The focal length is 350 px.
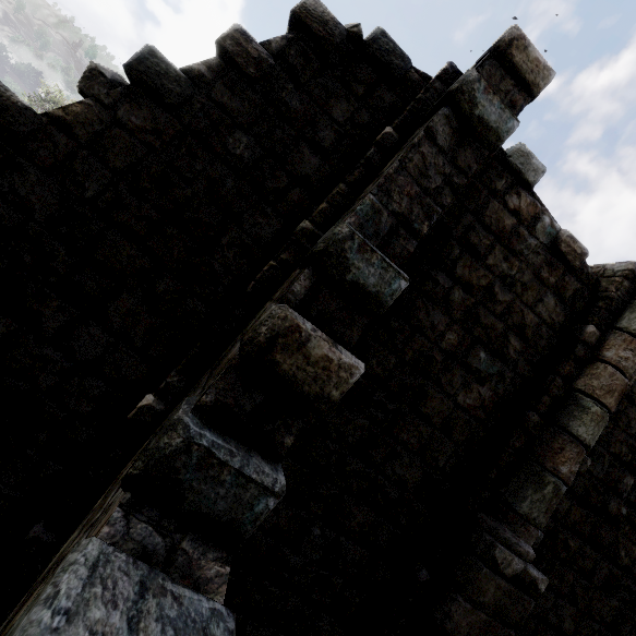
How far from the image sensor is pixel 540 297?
5.40 meters

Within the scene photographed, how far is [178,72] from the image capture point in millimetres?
3977

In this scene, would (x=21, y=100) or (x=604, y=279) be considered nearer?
(x=21, y=100)

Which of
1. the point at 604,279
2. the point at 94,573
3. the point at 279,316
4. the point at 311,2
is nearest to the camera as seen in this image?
the point at 94,573

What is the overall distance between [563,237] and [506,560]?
466 centimetres

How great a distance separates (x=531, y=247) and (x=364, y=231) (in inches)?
137

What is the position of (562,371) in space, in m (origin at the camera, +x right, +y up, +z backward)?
(3.69, -0.81, -5.20)

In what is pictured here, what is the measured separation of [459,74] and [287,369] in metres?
4.77

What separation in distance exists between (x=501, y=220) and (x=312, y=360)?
4.30 m

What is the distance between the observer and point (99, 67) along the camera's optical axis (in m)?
3.94

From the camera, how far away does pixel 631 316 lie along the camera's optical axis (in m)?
5.28

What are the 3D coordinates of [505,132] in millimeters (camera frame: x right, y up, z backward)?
(2081, 2057, -3756)

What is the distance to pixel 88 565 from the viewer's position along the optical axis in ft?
4.88

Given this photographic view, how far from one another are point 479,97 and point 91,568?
190 inches

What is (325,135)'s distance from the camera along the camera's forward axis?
4511mm

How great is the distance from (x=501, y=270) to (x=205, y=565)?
16.9 feet

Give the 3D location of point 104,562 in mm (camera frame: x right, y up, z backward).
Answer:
(-911, -1041, -1546)

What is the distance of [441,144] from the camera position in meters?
3.67

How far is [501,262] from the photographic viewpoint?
521 centimetres

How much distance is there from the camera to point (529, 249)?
17.4 ft

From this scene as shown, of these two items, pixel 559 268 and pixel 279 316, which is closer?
pixel 279 316

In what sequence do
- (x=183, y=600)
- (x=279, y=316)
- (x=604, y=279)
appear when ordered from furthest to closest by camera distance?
(x=604, y=279) > (x=279, y=316) > (x=183, y=600)

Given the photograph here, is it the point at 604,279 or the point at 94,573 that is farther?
the point at 604,279
